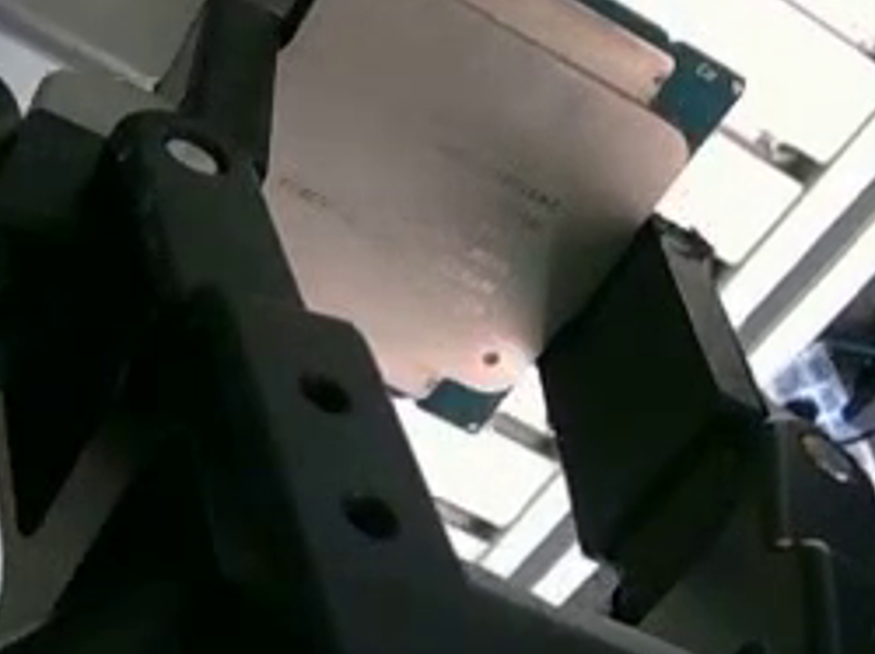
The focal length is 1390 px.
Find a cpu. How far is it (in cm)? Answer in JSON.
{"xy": [467, 124], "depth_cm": 14.0}
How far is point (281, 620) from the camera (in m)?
0.07
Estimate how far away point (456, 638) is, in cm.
7.2
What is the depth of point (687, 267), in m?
0.14
